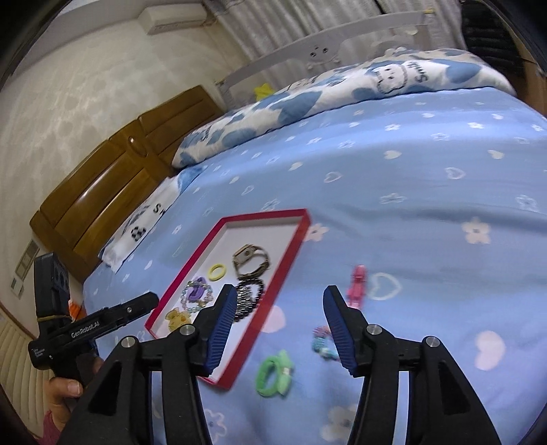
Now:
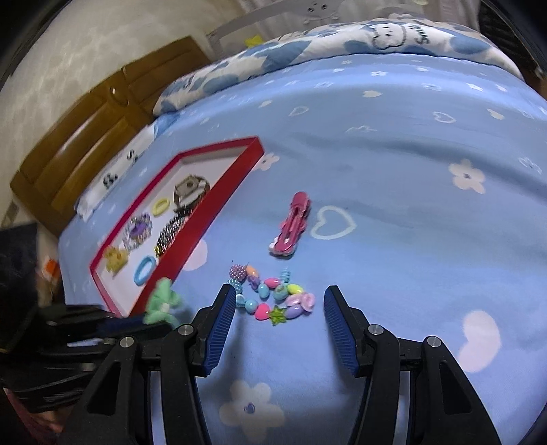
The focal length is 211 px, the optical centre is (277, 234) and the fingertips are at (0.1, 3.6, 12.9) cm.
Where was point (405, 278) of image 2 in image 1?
[438, 319]
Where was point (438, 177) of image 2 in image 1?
[456, 238]
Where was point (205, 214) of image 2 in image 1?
[277, 284]
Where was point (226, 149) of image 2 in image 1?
[273, 218]
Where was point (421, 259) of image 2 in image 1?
[448, 304]
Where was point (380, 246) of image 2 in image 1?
[420, 300]
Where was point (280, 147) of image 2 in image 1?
[326, 218]
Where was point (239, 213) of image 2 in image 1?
[305, 282]
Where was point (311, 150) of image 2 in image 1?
[355, 221]
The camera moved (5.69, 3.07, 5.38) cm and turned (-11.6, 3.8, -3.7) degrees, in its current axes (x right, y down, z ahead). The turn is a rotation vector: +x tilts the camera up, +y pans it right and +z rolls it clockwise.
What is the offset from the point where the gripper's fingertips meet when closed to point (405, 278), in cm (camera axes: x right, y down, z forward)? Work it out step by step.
In image 1: (438, 319)
Lens distortion: too large to triangulate
Depth by eye ≈ 11.6 cm
Right of the camera ≈ 8.3 cm
Down from the camera ≈ 2.8 cm
From the fingertips = (right, down, depth) - fingertips = (8.3, 2.8, 11.6) - (0.1, 3.6, 12.9) = (8.2, -0.8, -1.3) cm
Between the fingers? no
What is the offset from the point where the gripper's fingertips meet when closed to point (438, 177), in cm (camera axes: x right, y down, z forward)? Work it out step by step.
In image 1: (456, 238)
Lens distortion: too large to triangulate
Depth by eye ≈ 14.8 cm
Right of the camera ≈ 14.9 cm
Down from the camera ≈ -5.2 cm
From the fingertips = (right, down, depth) - fingertips = (14.9, -5.2, 14.8) - (0.1, 3.6, 12.9) = (14.8, -8.8, 1.9) cm
Between the fingers? no
